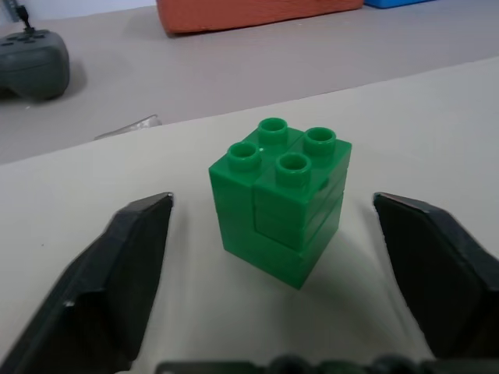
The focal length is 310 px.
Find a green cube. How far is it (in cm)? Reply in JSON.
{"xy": [278, 199], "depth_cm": 7.7}
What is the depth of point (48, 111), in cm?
21.6
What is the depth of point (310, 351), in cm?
8.1
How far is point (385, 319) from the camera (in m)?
0.086
